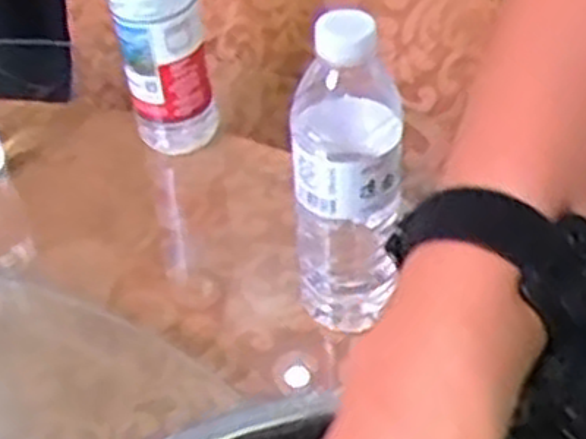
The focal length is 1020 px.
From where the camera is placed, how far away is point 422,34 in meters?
0.82

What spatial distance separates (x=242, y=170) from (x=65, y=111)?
0.19 metres

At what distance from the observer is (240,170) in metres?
0.80

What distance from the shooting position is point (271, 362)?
65.7 centimetres

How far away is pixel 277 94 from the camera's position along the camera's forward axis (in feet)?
2.88

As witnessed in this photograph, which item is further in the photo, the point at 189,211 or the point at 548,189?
the point at 189,211

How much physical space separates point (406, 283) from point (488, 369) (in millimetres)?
47

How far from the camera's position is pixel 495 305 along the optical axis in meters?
0.32

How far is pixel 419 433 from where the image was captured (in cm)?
30.3

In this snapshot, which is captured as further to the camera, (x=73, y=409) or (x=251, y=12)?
(x=251, y=12)

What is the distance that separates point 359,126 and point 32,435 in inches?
10.79

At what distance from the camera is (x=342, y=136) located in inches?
23.14

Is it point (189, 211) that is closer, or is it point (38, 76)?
point (189, 211)

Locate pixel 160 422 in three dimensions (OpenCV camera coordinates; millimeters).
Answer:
(-82, 126, 624)

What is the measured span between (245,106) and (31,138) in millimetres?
184

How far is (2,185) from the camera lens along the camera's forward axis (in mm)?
794

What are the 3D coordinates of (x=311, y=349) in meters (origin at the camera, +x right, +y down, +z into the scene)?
(0.012, 0.085, 0.665)

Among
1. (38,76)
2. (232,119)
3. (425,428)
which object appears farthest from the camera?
(38,76)

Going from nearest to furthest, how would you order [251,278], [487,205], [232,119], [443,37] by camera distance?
[487,205]
[251,278]
[443,37]
[232,119]

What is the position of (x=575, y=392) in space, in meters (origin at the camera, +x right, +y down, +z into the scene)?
(0.096, 0.059, 0.351)

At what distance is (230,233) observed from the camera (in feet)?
2.46

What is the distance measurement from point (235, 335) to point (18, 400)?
0.15 metres

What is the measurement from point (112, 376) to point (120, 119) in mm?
284
